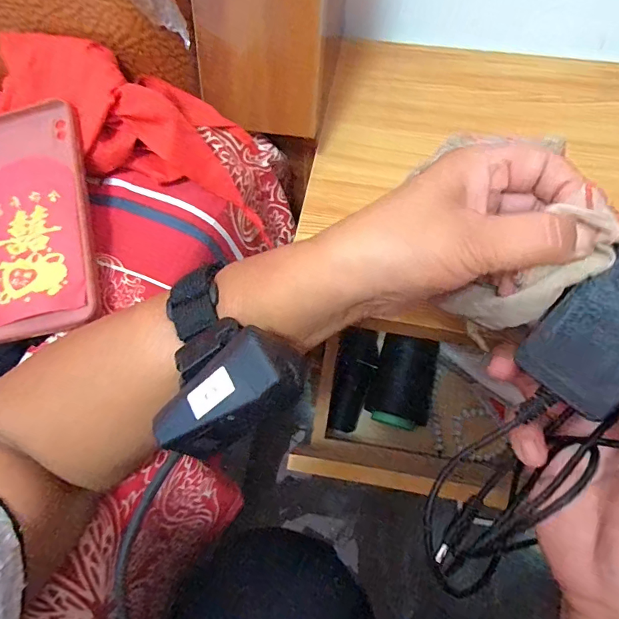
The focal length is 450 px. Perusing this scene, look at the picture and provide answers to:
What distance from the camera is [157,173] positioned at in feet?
1.056

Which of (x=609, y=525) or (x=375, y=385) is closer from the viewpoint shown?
(x=609, y=525)

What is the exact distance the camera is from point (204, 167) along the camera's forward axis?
0.331 m

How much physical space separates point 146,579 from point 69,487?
12.1 cm

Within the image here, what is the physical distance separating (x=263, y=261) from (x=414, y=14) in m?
0.397

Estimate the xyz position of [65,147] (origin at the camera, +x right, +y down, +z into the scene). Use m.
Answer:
(-0.173, -0.115, 0.306)

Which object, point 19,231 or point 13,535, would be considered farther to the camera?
point 19,231

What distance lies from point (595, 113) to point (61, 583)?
0.568 m

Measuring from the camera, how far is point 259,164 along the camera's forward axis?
396 millimetres

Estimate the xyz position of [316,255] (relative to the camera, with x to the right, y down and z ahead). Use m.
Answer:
(0.002, -0.026, 0.210)

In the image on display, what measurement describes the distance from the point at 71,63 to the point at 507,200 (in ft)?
0.979

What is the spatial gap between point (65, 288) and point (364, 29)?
0.409 metres

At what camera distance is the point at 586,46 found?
0.469 metres

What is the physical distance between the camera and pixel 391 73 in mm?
466

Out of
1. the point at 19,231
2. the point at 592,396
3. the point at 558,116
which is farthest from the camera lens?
the point at 558,116

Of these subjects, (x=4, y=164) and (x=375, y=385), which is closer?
(x=4, y=164)

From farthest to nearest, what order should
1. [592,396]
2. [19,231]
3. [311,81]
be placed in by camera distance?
1. [311,81]
2. [19,231]
3. [592,396]

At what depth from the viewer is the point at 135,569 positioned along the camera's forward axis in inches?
11.80

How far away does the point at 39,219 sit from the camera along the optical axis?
29.8 centimetres

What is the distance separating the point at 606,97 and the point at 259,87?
0.344 metres

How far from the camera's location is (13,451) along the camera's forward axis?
8.52 inches

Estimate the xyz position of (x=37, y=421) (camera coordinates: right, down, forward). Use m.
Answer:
(-0.135, 0.054, 0.218)

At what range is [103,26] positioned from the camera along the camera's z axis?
307 millimetres
